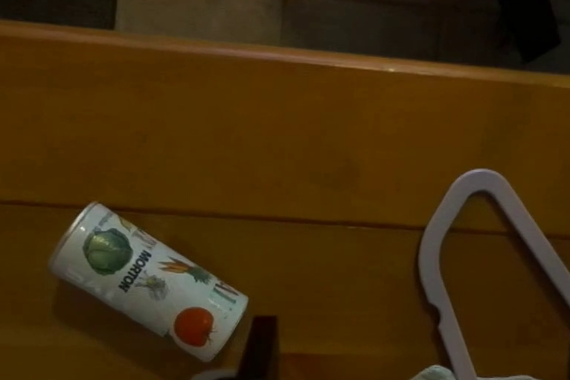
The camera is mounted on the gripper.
The actual length of the small white container at (110,259) is close to 0.09 meters.
The width across the small white container at (110,259) works out to 0.04 meters.
